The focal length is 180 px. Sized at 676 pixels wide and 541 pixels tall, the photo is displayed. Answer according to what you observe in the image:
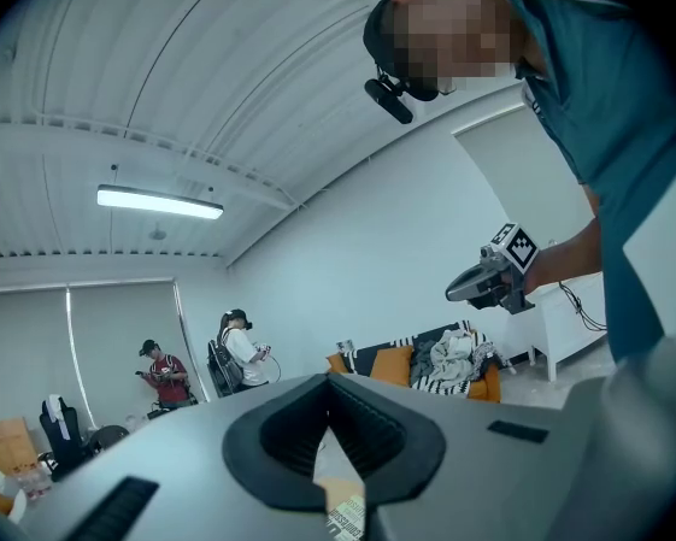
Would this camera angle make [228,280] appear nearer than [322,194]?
No

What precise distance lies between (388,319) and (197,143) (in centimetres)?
256.4

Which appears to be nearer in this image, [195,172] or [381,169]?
[195,172]

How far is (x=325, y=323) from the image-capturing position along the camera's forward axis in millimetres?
2326

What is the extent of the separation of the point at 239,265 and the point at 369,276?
253.6cm

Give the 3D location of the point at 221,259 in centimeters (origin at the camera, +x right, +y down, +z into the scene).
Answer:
(-234.7, -24.3, 323.5)

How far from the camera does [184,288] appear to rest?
2.483 m

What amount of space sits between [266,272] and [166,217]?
1.668 m

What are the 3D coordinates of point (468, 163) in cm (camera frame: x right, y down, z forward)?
(138.3, -113.6, 157.4)

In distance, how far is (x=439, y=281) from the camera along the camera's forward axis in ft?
5.706

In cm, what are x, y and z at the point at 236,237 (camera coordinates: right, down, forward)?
(-175.7, -58.9, 287.3)

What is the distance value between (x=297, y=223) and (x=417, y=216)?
1609mm

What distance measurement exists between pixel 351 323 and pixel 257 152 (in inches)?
85.61

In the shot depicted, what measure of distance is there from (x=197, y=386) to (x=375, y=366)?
110.33 inches

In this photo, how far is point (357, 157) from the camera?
6.381 feet

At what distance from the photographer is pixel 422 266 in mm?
1819

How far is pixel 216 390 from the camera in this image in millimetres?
2164

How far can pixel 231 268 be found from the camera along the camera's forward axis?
3.331 metres

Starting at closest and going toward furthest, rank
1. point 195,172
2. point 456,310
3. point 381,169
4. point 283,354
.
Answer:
1. point 195,172
2. point 456,310
3. point 381,169
4. point 283,354

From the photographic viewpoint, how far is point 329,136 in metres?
1.723

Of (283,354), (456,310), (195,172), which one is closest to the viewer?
(195,172)

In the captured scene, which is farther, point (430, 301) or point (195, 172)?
point (430, 301)

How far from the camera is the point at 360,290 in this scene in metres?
2.119
